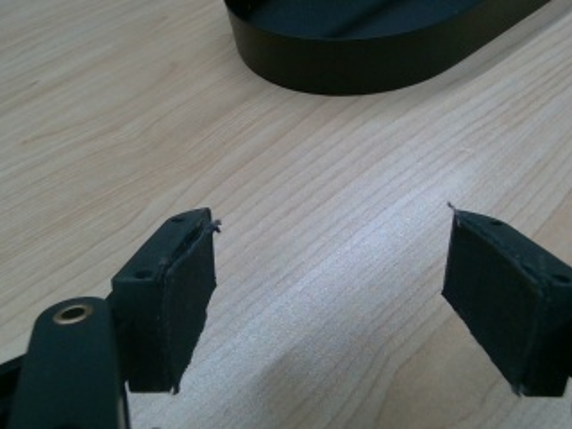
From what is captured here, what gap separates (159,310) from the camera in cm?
6.9

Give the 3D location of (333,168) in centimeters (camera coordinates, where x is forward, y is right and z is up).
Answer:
(17.1, 2.1, 2.0)

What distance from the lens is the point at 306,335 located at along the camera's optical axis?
13.0cm

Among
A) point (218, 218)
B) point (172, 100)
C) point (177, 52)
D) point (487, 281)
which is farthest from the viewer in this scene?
point (177, 52)

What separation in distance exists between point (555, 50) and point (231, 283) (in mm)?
199

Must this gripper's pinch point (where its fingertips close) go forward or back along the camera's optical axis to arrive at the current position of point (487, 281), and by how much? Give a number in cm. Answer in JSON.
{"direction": "back", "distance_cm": 3.2}

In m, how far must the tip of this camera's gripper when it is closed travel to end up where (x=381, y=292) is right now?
0.036

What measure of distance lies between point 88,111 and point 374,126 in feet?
0.531

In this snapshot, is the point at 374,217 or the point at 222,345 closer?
the point at 222,345

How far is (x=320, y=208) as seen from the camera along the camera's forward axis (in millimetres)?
160

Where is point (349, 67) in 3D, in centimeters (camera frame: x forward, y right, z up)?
(18.7, 3.1, 7.1)

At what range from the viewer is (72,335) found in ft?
0.201

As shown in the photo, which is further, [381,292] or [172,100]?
[172,100]

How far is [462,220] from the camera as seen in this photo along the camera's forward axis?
9.0 cm

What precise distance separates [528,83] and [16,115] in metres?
0.282

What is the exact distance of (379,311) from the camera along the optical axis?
13.1cm

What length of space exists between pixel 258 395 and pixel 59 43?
0.283 m

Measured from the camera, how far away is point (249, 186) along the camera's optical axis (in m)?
0.173

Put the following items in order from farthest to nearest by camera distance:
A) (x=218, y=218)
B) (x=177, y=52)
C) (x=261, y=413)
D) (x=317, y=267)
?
1. (x=177, y=52)
2. (x=218, y=218)
3. (x=317, y=267)
4. (x=261, y=413)

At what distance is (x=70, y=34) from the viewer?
0.934 ft

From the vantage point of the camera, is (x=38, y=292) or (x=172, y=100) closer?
(x=38, y=292)

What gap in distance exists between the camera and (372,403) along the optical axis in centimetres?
11.5

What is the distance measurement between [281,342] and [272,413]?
2.2 cm

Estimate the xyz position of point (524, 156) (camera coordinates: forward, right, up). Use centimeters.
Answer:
(15.9, 10.0, 2.4)

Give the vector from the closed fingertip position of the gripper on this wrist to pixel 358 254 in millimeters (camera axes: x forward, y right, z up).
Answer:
(31, 15, -7)

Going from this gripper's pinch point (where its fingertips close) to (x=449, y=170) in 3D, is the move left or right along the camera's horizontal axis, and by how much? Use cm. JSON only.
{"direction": "right", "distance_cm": 5.7}

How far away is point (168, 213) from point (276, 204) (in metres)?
0.047
